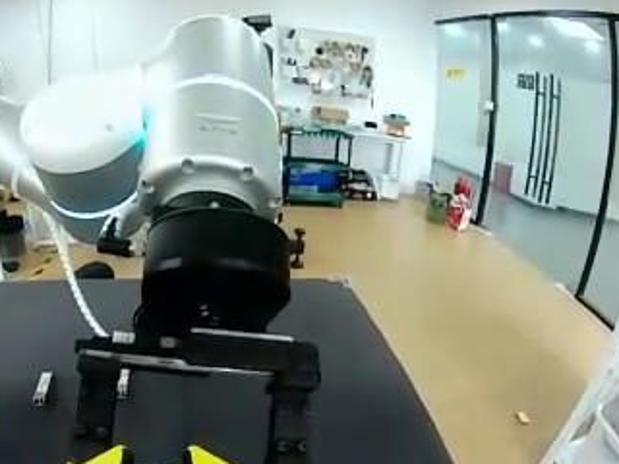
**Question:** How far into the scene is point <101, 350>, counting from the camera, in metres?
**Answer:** 0.184 metres

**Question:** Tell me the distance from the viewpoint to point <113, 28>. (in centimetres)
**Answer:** 322.5 centimetres

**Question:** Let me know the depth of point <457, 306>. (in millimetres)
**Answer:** 2392 millimetres

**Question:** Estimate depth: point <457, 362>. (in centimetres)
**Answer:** 185.8 centimetres

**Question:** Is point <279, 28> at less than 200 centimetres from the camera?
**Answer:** No

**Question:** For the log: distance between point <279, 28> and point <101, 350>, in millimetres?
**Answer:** 4141 millimetres

